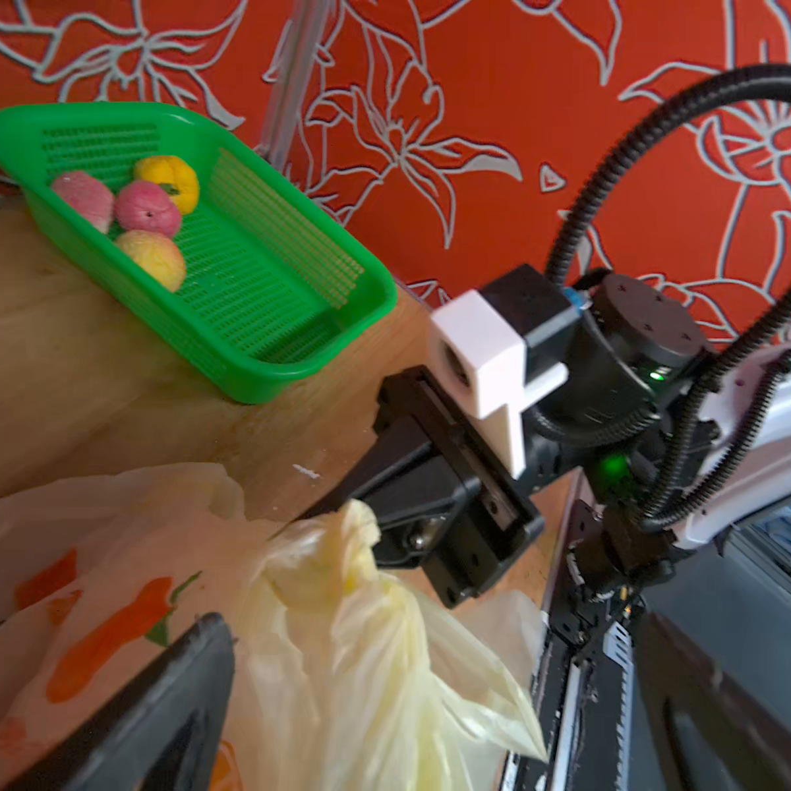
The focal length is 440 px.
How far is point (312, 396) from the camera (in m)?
0.519
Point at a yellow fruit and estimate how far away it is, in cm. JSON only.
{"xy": [169, 171], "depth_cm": 53.9}
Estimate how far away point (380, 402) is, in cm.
23.2
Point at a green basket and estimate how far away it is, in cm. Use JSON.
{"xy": [287, 287], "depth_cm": 60.6}
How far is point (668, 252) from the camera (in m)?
0.644
